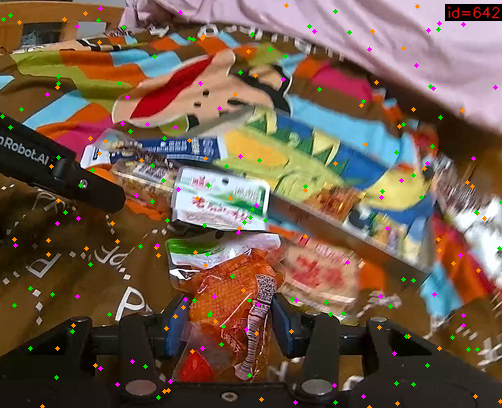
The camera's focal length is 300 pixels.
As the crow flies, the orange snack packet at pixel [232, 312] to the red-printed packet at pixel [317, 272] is 5.2 inches.
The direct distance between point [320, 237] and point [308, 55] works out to 20.1 inches.
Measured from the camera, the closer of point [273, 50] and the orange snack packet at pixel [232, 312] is the orange snack packet at pixel [232, 312].
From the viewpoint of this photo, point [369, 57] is 25.1 inches away.
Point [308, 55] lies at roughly 25.3 inches from the camera.
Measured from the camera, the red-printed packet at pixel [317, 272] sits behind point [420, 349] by 7.0 inches.
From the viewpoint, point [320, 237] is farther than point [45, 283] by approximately 6.7 inches.
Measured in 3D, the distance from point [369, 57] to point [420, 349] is 29.2 inches.
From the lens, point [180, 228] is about 10.1 inches away.
